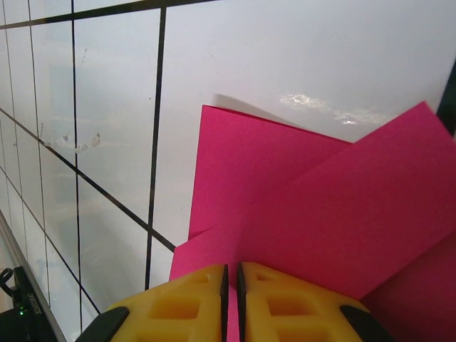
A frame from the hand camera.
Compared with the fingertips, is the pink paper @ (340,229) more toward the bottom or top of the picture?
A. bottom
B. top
B
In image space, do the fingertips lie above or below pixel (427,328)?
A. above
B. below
A
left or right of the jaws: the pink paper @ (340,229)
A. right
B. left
A
